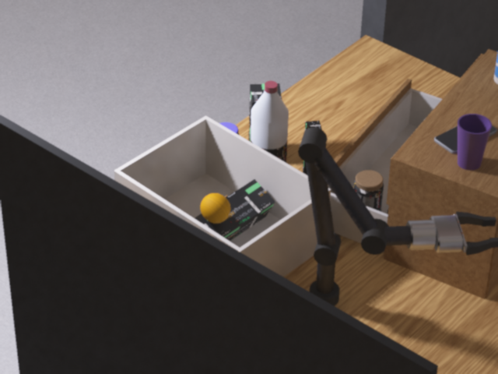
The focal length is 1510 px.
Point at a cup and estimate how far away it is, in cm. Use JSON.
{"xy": [472, 140], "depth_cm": 323.1}
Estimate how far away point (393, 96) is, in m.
3.767
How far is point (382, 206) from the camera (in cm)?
363.6
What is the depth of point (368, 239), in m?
3.103
